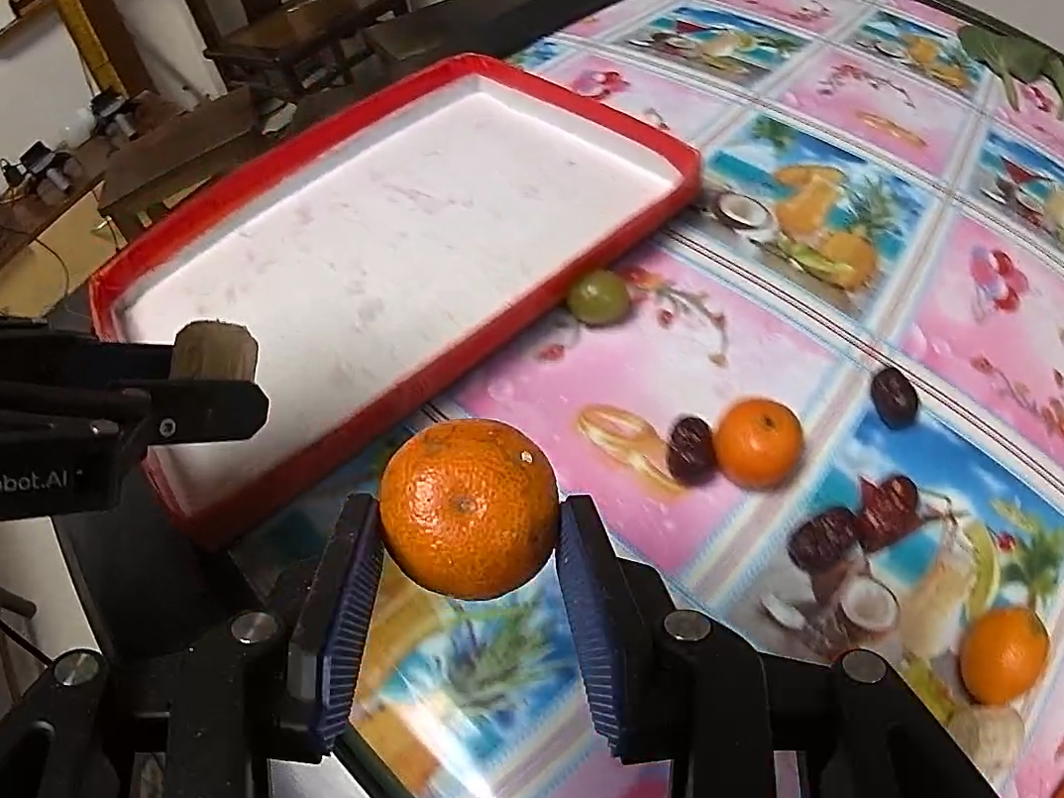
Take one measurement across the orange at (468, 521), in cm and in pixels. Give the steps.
Physical size ≈ 3.7 cm
Endpoints: (468, 419), (468, 599)
Size in pixels = 599 - 419 = 180 px
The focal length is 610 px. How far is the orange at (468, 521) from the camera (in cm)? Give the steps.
Distance = focal length · physical size / size in pixels = 610 · 3.7 / 180 = 12.5 cm
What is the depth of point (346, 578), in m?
0.093
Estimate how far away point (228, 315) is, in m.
0.312
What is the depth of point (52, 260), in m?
1.398
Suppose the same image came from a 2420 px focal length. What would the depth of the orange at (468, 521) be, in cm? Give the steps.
Distance = focal length · physical size / size in pixels = 2420 · 3.7 / 180 = 49.7 cm
